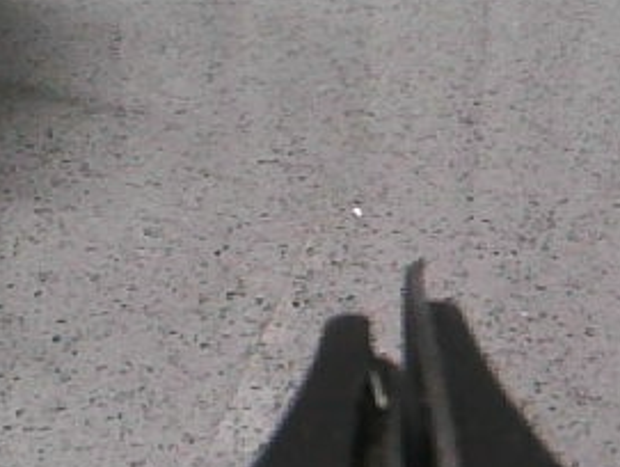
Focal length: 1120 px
Question: What distance separates point x=332, y=337 from the camera? Answer in a sentence.
Answer: The camera depth at point x=332, y=337 is 10.9 centimetres.

Question: Need the farther of point x=159, y=335 and point x=525, y=74 from the camera. Answer in a sentence.
Answer: Of point x=159, y=335 and point x=525, y=74, the more remote from the camera is point x=525, y=74.

Question: Say whether point x=339, y=371 sits closer to the lens than point x=545, y=433 does. Yes or no?
Answer: Yes

Question: Say whether point x=328, y=452 sits closer to the lens than point x=161, y=285 does. Yes or no?
Answer: Yes

Question: How far does point x=339, y=371 sit from point x=328, y=452? Answer in a sentence.
Answer: The actual distance between point x=328, y=452 and point x=339, y=371 is close to 1.3 centimetres.

